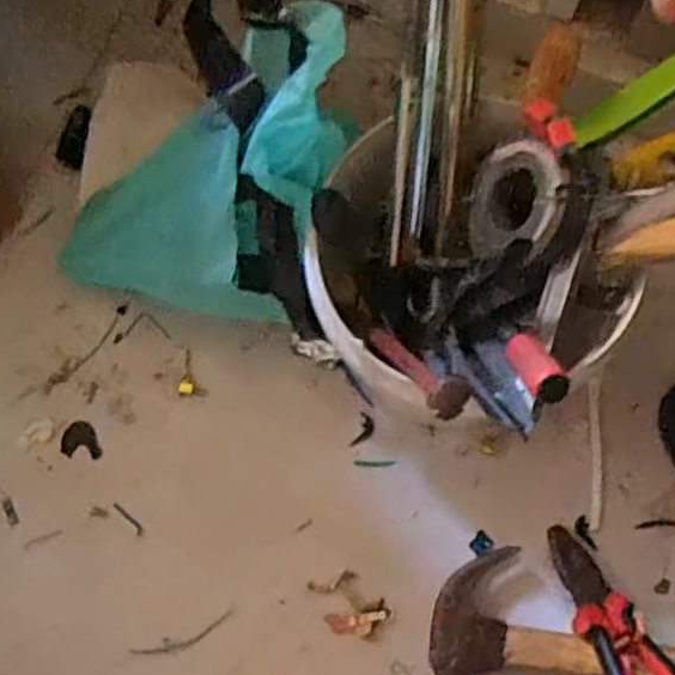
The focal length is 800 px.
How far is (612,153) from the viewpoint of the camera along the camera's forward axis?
0.545 meters

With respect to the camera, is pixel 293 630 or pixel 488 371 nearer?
pixel 488 371

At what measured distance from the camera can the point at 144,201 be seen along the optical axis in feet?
1.918

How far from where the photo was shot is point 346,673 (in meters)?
0.602

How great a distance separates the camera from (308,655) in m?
0.606

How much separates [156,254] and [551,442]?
0.347 meters

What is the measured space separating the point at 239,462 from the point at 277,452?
31 mm

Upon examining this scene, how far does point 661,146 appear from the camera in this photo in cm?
50.6

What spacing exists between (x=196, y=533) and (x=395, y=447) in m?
0.175

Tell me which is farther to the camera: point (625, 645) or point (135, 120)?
point (135, 120)

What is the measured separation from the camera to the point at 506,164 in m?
0.557

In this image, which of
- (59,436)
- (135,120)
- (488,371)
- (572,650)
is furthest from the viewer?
(135,120)

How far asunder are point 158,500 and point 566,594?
1.073 feet

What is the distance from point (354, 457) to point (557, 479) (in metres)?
0.163

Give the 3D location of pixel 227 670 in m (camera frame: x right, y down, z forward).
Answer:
(-0.082, 0.251, 0.599)

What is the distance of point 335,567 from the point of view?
0.629 metres

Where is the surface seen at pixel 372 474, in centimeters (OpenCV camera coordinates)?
(2.9, 11.2, 65.0)

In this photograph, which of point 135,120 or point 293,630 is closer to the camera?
point 293,630

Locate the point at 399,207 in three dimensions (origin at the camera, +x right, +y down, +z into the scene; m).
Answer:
(0.045, -0.094, 0.580)

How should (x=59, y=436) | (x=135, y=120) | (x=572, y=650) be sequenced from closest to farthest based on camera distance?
(x=572, y=650), (x=59, y=436), (x=135, y=120)

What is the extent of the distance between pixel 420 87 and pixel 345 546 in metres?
0.352

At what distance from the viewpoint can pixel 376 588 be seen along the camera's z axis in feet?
2.049

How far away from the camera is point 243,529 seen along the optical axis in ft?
2.084
